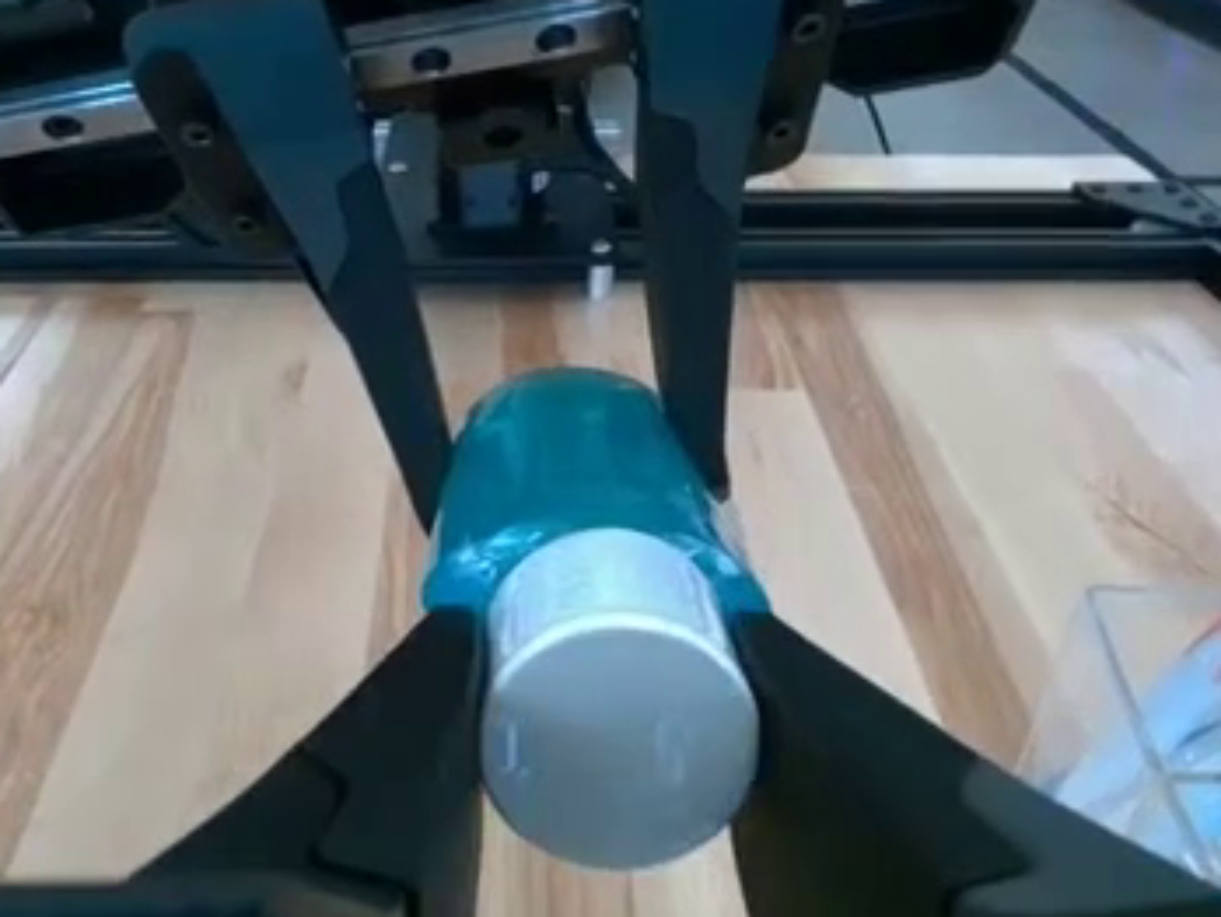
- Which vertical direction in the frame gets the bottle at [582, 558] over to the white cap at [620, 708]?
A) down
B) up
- A)
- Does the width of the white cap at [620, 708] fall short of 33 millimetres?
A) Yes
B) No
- A)
